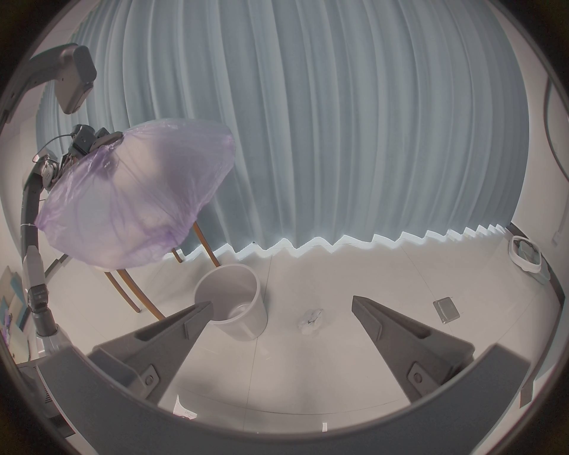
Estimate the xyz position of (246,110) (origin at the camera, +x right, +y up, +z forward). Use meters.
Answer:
(-0.159, 0.497, 0.542)

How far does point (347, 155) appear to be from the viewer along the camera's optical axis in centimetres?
61.7

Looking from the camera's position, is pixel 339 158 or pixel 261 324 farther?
pixel 339 158

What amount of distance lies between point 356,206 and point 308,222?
0.27 meters

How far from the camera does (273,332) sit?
0.52m

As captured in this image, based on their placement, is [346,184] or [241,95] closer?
[241,95]

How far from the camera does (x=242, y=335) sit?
44.5cm

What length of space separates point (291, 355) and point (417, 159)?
1.02m

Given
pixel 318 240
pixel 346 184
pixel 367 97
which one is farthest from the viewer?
pixel 318 240

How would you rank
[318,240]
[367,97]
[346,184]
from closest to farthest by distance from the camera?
1. [367,97]
2. [346,184]
3. [318,240]

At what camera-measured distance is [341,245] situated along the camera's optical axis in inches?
35.47

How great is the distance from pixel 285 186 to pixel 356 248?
0.55 metres

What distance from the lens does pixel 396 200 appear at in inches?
28.42

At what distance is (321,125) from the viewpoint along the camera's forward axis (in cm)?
54.5

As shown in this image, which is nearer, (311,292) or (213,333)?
(213,333)

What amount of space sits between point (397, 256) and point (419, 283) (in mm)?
208

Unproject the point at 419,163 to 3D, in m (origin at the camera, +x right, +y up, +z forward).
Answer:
(0.692, 0.334, 0.589)

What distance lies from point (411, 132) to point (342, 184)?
438 millimetres

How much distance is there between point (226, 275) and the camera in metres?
0.54

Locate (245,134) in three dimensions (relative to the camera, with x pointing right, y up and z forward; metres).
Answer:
(-0.168, 0.413, 0.599)

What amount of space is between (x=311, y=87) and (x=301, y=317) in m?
0.92

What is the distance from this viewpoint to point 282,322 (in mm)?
552

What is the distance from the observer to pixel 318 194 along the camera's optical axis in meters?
0.71
